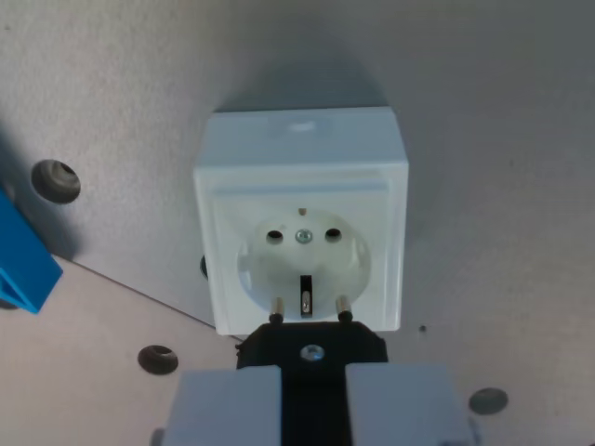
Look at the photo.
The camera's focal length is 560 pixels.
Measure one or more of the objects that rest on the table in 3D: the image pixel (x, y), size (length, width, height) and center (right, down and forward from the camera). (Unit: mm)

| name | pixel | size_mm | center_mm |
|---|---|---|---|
| white power socket | [306, 210] | [59, 58, 52] | [2, -3, 188] |

